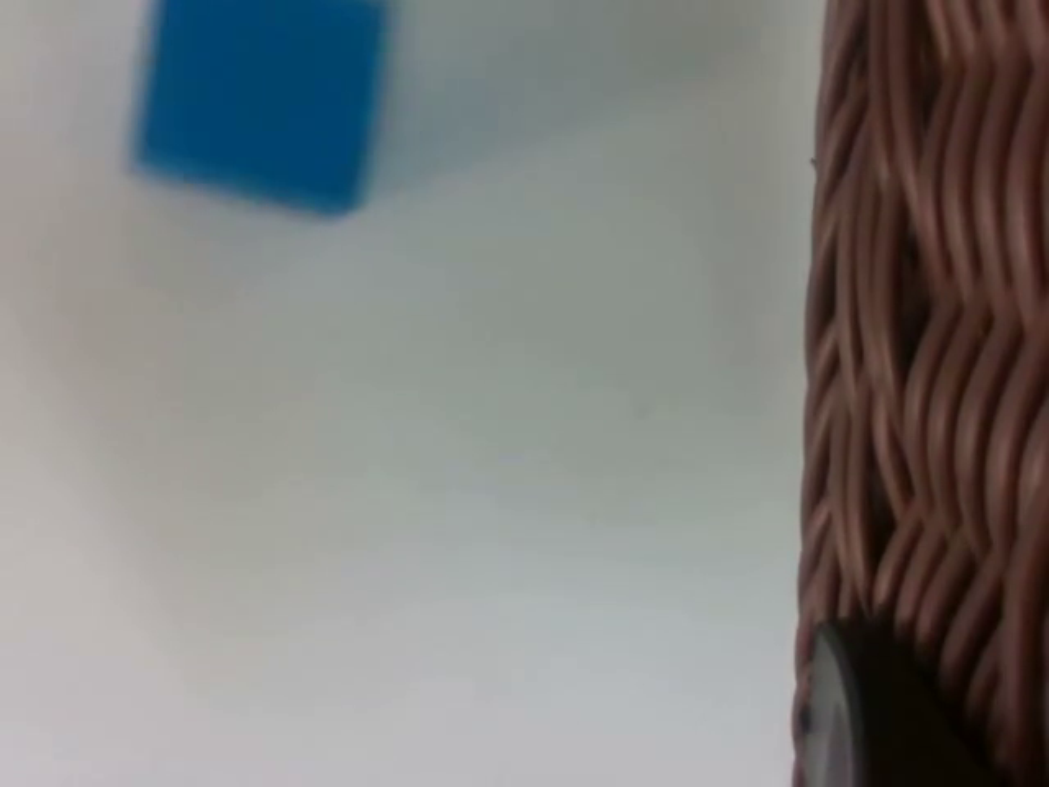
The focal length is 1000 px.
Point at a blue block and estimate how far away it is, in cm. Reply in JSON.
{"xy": [263, 97], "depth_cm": 25.8}
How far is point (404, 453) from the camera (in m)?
0.294
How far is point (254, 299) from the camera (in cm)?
27.5
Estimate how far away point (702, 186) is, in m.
0.313
